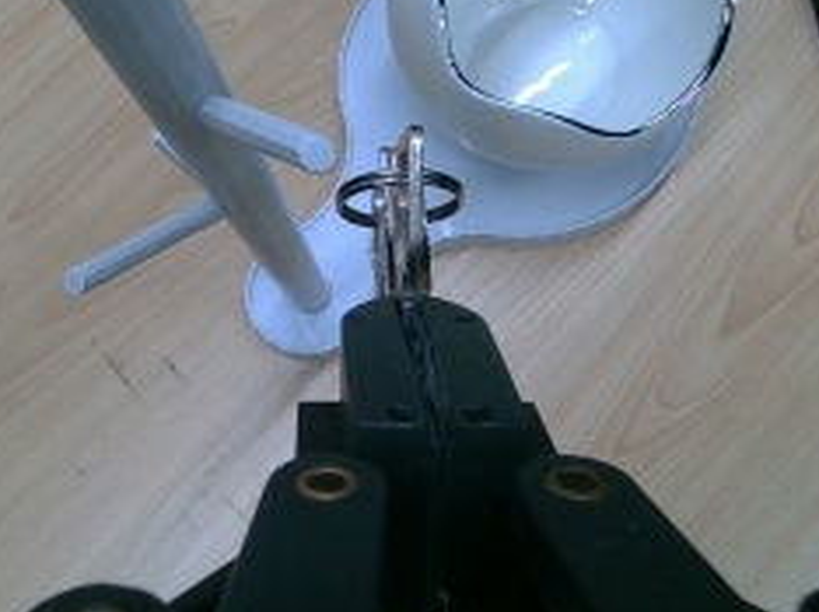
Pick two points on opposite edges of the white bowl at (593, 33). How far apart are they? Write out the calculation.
Actual size ≈ 12.8 cm
Edge pixels: (393, 33), (726, 33)
Size in the image = 726 - 393 = 333 px
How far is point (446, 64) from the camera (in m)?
0.27
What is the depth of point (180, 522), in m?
0.34
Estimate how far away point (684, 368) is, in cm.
33.0
